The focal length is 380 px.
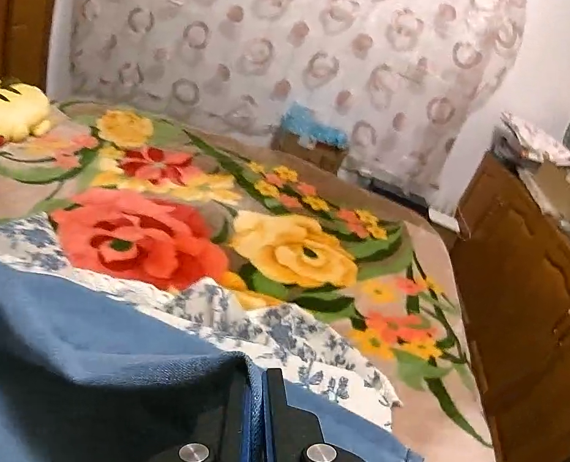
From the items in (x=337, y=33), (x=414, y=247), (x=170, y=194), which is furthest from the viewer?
(x=337, y=33)

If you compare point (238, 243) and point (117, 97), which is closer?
point (238, 243)

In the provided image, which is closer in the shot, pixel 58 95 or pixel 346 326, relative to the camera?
pixel 346 326

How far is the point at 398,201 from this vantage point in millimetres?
1867

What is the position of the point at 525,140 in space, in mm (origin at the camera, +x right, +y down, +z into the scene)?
(1086, -445, 1515)

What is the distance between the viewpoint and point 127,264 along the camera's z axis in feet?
2.375

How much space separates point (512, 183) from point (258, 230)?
121.7 cm

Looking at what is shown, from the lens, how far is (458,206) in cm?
193.5

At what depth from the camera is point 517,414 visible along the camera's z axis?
3.436 ft

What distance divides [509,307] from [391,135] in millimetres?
970

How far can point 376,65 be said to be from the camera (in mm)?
1699

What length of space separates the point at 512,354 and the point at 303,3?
1.682 metres

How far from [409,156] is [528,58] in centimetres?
84.4

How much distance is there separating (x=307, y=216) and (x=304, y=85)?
0.929m

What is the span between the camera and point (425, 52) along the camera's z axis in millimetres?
1626

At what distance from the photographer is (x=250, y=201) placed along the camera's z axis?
109.0cm

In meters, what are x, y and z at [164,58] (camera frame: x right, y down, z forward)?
(-0.579, -0.892, 1.789)

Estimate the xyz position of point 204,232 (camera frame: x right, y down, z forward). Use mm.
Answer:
(-186, 2, 898)

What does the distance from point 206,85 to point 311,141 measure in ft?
1.969

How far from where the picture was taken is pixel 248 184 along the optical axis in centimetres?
116.9

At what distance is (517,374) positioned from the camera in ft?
3.713

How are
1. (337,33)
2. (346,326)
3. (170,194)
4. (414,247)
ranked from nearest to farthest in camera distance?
1. (346,326)
2. (170,194)
3. (414,247)
4. (337,33)

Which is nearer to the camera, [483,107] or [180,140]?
[180,140]
